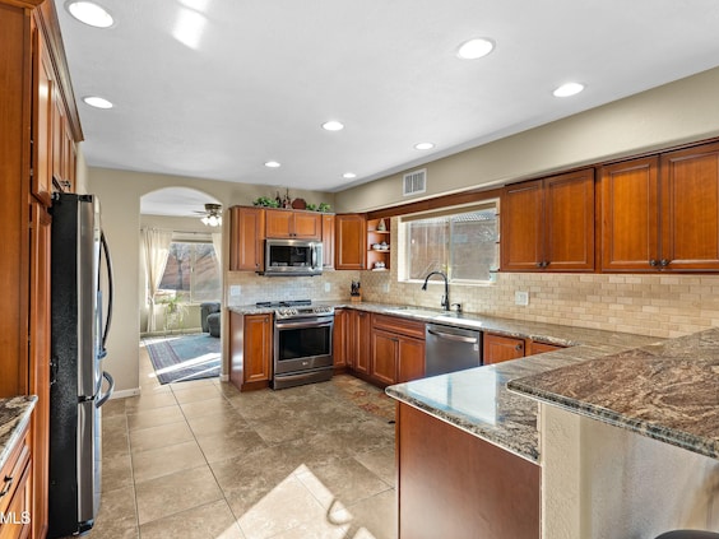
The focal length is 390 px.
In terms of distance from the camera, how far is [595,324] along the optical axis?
310cm

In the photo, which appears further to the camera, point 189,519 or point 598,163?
point 598,163

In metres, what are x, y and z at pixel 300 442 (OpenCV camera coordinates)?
(-0.48, 1.38, 3.08)

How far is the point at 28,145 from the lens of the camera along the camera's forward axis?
140 cm

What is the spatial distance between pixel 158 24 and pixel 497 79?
1769 millimetres

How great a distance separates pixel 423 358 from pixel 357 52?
2.86 m

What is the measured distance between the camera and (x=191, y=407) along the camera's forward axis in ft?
12.7

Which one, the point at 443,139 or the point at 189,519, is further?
the point at 443,139

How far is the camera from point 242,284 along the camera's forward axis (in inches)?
192

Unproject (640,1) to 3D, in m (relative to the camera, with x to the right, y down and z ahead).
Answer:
(1.14, -1.09, 1.62)

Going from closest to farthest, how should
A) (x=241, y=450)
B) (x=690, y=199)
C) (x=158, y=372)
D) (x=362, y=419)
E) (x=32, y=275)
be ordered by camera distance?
(x=32, y=275)
(x=690, y=199)
(x=241, y=450)
(x=362, y=419)
(x=158, y=372)

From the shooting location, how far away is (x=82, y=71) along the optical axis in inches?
83.0

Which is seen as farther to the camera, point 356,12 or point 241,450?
point 241,450

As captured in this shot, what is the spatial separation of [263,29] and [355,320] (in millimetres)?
3671

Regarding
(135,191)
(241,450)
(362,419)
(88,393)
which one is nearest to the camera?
(88,393)

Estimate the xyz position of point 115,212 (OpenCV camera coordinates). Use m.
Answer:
(-2.65, -0.62, 4.12)

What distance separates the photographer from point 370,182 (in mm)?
4921

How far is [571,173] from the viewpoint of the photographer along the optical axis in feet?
9.58

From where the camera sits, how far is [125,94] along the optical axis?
2392 millimetres

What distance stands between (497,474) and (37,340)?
180 cm

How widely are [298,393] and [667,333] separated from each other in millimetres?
3342

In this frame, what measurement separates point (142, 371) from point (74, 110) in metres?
3.77

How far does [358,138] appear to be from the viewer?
3277 millimetres
